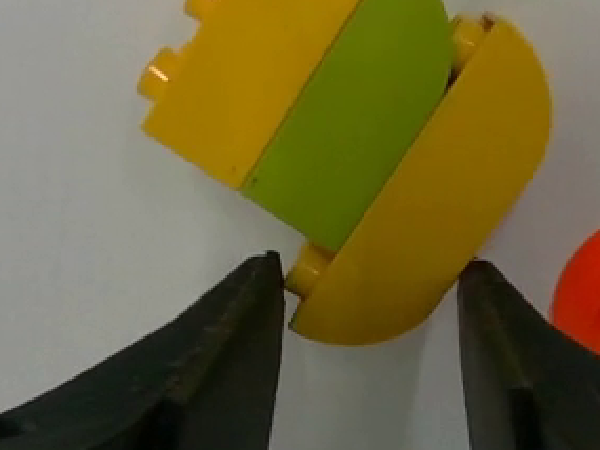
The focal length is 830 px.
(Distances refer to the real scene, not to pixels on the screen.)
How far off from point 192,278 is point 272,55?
2.57 inches

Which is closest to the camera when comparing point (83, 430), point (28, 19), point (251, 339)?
point (83, 430)

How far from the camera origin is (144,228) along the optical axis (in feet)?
0.58

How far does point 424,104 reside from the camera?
0.417ft

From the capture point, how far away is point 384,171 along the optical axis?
0.13m

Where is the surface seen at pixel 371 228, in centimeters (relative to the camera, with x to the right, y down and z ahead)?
(1.2, 0.0, 13.5)

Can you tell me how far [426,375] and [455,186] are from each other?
6.0 centimetres

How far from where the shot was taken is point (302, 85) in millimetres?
129

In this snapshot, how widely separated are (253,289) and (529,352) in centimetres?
4.9

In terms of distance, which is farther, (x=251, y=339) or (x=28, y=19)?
(x=28, y=19)

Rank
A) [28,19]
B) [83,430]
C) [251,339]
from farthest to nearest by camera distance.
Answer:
[28,19], [251,339], [83,430]

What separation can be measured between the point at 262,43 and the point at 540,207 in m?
0.07

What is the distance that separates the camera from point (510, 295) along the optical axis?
12.0cm

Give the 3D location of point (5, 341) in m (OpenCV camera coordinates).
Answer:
(-0.063, 0.025, 0.190)

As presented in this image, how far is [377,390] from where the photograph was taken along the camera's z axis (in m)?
0.18

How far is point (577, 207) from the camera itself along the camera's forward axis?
161mm

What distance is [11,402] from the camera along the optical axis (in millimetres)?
195

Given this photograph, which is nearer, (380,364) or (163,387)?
(163,387)

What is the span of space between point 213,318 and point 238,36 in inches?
1.72

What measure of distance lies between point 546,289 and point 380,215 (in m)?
0.05

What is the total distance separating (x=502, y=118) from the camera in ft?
0.42

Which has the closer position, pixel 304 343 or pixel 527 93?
pixel 527 93

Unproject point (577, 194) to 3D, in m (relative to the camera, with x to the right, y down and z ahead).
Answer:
(0.056, -0.006, 0.160)
